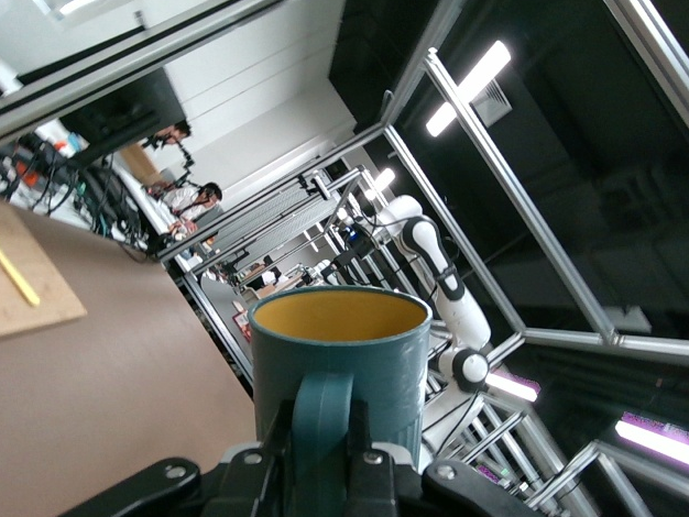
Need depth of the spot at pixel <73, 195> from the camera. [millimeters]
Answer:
1225 millimeters
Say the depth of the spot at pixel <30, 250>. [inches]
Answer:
29.2 inches
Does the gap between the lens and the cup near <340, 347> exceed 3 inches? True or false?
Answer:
true
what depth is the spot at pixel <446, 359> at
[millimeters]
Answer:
1231 millimeters
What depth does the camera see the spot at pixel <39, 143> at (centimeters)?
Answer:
101.6 centimeters
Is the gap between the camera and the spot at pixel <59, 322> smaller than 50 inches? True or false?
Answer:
true
